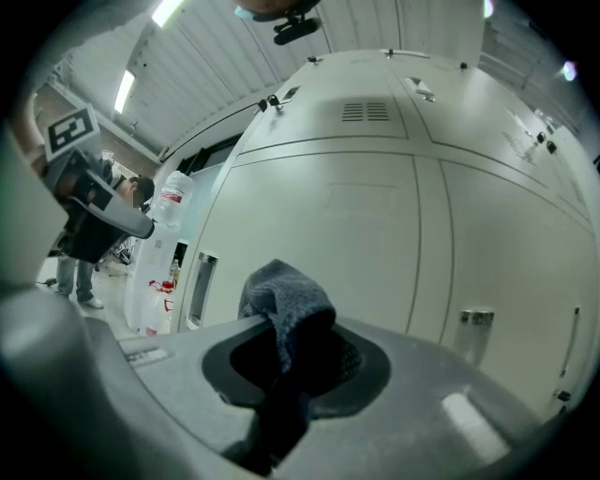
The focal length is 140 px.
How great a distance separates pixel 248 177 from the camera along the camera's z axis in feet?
0.613

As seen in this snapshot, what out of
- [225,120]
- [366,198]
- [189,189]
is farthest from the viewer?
[225,120]

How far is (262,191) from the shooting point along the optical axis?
16.7 centimetres

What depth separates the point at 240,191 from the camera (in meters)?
0.183

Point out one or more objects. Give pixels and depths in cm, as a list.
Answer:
- recessed handle (201,287): 15.8 cm

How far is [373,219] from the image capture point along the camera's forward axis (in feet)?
0.369

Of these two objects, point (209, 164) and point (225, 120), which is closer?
point (225, 120)

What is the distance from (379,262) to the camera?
102mm

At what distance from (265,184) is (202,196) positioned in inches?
83.92

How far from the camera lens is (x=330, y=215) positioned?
0.418ft

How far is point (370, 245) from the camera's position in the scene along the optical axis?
0.353 ft

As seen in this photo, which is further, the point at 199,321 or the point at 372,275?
the point at 199,321

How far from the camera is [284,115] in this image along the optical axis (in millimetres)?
219

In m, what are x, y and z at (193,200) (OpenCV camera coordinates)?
(-1.622, -0.618, 1.804)

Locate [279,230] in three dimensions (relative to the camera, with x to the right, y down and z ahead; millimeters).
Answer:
(-21, -11, 141)

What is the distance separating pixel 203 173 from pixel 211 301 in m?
2.629

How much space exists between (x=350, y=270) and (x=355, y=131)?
172 millimetres

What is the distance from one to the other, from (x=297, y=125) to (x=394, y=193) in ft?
0.617
